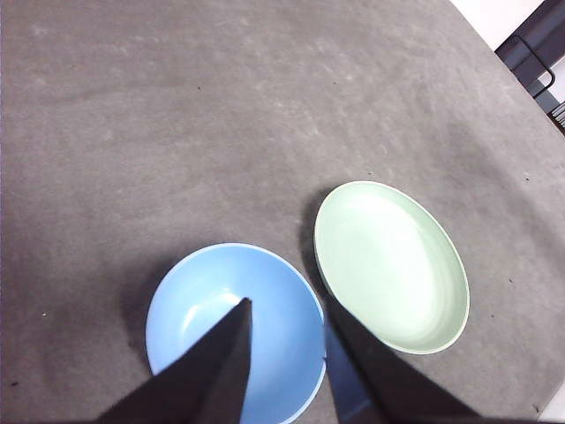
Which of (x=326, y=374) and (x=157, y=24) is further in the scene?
(x=157, y=24)

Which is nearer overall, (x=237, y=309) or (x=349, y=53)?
(x=237, y=309)

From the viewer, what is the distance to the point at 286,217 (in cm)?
42.7

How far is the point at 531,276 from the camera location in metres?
0.57

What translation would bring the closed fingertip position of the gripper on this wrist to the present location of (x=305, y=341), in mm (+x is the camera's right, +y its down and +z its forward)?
(12, 76, 206)

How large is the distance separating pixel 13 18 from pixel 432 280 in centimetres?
53.1

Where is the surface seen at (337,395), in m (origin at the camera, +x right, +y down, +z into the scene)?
(0.013, 0.048, 0.105)

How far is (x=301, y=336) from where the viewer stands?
13.13 inches

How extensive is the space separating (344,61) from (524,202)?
0.38 meters

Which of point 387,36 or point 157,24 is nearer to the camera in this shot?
point 157,24

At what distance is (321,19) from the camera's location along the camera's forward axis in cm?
68.4

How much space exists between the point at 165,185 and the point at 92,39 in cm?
19.7

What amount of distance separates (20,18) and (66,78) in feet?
0.29

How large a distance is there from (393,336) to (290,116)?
293 millimetres

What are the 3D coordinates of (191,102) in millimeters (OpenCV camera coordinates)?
(-111, -125, 455)

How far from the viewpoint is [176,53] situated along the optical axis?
48.5cm

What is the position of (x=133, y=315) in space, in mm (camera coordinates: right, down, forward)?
(-121, 81, 314)

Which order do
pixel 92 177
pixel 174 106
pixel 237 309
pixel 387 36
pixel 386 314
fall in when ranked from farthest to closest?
1. pixel 387 36
2. pixel 174 106
3. pixel 386 314
4. pixel 92 177
5. pixel 237 309

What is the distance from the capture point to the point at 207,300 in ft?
1.09

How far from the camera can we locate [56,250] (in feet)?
1.02

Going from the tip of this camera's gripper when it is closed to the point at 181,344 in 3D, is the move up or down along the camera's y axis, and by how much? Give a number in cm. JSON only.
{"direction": "down", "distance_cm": 7.3}

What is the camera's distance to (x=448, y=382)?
16.17 inches

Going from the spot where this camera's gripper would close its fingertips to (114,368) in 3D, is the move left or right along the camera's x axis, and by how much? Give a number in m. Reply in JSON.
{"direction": "left", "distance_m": 0.126}

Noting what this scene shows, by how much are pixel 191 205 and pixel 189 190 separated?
17 mm

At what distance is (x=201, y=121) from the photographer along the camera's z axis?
44.6 centimetres

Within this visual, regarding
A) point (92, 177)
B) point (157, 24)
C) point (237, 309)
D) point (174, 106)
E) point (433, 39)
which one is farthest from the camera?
point (433, 39)

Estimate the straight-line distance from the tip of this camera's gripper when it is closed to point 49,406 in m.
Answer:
0.23
